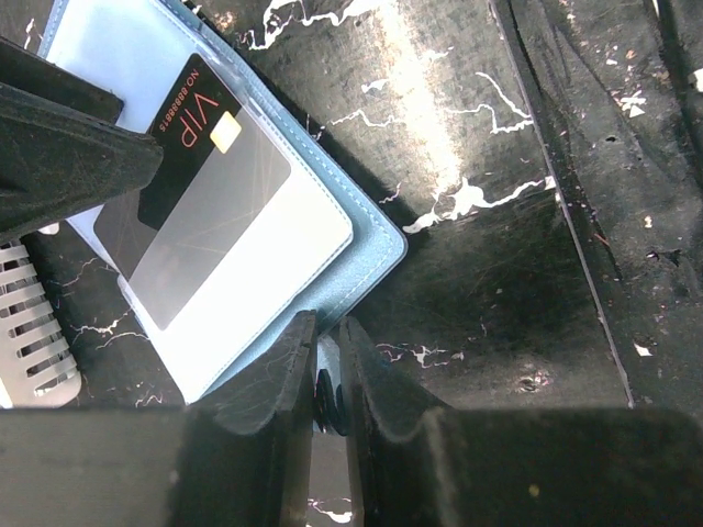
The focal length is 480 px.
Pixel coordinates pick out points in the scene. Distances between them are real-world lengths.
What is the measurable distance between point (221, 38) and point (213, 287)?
0.081 metres

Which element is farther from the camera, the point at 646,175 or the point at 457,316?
the point at 457,316

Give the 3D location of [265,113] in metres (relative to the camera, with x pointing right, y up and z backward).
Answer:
(-0.026, 0.045, -0.143)

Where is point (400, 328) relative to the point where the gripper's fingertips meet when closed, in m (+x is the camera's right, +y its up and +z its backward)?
(0.024, -0.003, -0.011)

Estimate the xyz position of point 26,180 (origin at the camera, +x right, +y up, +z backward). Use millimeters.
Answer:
(-83, 21, -117)

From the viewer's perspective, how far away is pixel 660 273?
133mm

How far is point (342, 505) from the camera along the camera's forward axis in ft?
0.630

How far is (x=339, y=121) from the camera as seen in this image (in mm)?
148

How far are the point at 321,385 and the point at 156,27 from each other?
13.0cm

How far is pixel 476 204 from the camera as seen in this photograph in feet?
0.459

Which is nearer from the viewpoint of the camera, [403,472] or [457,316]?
[403,472]

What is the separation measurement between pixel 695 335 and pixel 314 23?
0.141 meters

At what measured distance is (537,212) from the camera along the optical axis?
0.134m

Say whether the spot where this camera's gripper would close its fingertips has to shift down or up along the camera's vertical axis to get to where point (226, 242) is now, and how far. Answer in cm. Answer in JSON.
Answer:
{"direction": "up", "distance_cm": 2.6}

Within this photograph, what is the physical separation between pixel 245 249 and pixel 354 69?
0.211 feet

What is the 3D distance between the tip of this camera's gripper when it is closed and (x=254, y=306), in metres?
0.025

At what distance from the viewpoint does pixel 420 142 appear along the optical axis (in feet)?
0.462

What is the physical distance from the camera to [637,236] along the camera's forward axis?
0.436 ft

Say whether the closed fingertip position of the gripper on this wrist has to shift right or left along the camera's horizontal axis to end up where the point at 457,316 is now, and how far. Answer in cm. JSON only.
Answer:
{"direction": "right", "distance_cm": 4.1}

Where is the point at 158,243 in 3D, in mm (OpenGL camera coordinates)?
(-68, 7, -164)

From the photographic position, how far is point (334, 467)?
18.7 centimetres

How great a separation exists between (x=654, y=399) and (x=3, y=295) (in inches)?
9.97

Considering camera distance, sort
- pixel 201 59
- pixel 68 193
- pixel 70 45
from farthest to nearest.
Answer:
pixel 70 45 → pixel 201 59 → pixel 68 193

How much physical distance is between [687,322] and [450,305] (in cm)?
6.4

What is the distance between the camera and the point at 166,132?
155 millimetres

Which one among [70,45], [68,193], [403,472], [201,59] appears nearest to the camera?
[403,472]
